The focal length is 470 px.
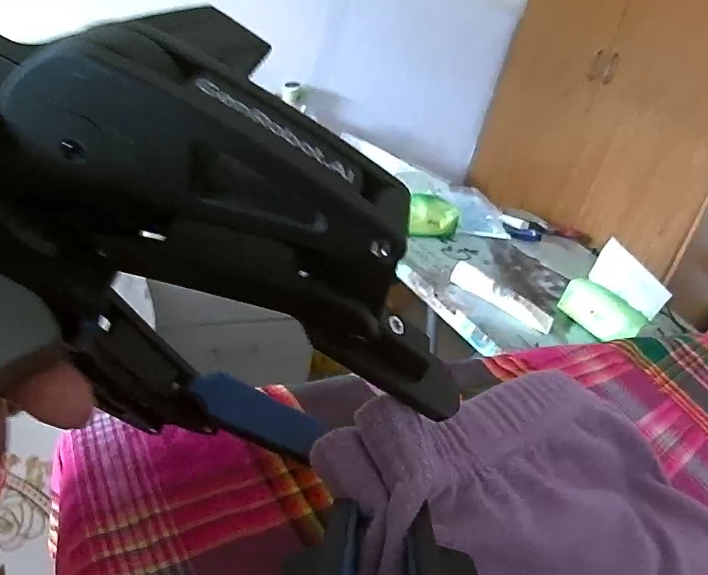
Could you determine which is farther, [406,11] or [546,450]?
[406,11]

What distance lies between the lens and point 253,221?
0.287 ft

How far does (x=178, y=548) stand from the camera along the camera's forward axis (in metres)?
0.13

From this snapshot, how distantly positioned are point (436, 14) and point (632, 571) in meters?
1.47

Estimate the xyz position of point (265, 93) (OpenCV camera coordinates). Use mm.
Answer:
(-17, -38, 83)

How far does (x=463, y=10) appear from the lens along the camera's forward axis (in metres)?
1.25

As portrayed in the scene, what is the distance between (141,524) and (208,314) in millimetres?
835

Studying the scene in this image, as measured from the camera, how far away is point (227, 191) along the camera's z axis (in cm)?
8.4

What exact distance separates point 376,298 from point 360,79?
133.9cm

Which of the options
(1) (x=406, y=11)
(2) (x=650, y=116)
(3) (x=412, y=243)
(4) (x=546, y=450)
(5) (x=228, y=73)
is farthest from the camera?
(1) (x=406, y=11)

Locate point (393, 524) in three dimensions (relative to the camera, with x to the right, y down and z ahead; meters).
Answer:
(0.010, 0.062, 0.111)

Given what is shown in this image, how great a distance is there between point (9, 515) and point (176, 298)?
0.57 m

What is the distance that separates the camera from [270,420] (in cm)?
15.9

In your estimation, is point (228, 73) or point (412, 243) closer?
point (228, 73)

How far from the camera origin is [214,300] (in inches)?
36.69

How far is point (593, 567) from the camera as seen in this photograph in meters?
0.13

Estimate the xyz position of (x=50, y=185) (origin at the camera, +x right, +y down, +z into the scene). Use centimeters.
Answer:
(-5.7, -2.3, 7.4)

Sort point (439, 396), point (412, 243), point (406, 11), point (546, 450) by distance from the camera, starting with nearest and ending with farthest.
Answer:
point (439, 396)
point (546, 450)
point (412, 243)
point (406, 11)

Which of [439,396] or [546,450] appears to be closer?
[439,396]

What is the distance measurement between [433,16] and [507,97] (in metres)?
0.36

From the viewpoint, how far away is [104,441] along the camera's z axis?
0.535ft

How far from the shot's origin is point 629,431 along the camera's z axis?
0.18 m

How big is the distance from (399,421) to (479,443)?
3.9 centimetres
